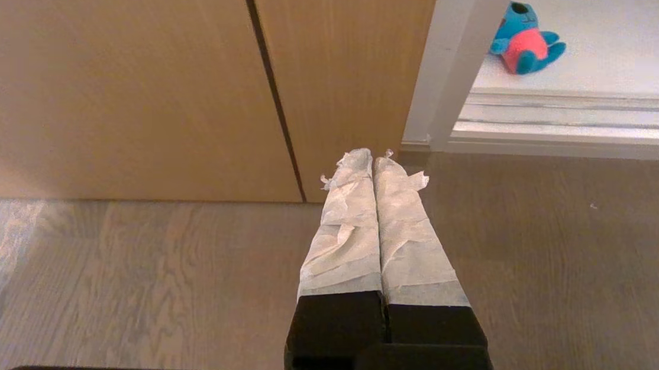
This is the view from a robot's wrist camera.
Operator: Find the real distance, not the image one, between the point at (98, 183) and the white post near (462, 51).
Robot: 66.9cm
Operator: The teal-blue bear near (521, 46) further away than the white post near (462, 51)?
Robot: yes
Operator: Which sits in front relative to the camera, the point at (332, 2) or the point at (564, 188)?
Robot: the point at (332, 2)
